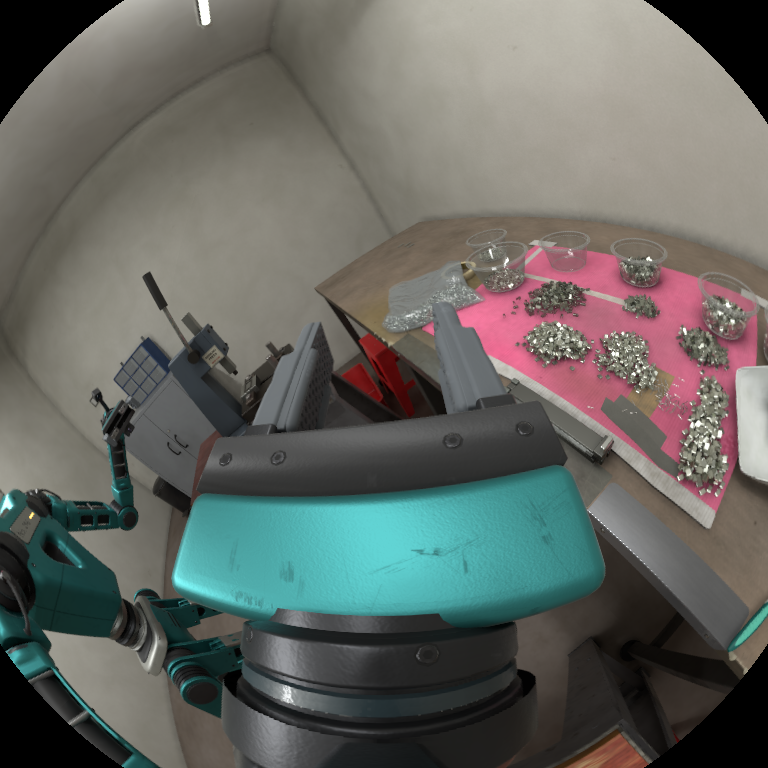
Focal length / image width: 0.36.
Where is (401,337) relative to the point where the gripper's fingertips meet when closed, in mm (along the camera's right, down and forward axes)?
(40, -74, 453)

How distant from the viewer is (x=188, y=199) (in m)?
1.233

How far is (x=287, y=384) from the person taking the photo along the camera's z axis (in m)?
0.105

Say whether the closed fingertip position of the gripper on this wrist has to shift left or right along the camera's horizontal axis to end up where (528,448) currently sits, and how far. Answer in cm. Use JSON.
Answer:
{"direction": "right", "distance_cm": 3.5}

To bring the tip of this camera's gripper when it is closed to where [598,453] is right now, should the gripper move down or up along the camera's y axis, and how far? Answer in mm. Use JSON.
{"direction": "down", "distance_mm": 98}

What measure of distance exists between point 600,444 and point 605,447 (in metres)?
0.014

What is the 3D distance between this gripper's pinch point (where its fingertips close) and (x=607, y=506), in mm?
274

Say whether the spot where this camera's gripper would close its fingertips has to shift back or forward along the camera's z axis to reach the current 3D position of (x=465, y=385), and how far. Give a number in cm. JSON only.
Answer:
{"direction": "back", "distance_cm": 6.2}

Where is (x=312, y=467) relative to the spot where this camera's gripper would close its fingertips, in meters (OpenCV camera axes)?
(-0.015, 0.047, -0.089)

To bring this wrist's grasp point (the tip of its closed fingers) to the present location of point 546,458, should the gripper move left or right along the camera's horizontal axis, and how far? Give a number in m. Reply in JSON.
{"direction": "right", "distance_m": 0.038}

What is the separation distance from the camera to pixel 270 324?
1873 millimetres

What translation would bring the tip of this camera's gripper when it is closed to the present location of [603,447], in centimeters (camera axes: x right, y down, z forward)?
(22.0, 9.1, 6.2)

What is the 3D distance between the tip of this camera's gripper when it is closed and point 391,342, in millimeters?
463

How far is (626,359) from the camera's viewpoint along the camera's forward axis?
0.273 metres

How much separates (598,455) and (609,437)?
0.022 meters

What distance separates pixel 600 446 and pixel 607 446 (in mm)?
11

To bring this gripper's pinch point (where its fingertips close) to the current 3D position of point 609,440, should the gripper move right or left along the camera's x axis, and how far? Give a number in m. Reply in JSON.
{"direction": "right", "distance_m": 0.229}

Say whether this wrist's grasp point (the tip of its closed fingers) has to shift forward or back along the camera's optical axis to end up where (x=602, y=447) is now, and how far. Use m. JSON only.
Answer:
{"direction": "forward", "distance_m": 0.063}

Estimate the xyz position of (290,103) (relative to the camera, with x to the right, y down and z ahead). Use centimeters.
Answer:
(-64.6, -193.9, 115.2)

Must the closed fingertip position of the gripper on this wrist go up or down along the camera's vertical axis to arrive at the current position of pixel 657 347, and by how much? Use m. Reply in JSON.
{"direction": "up", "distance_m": 0.024}
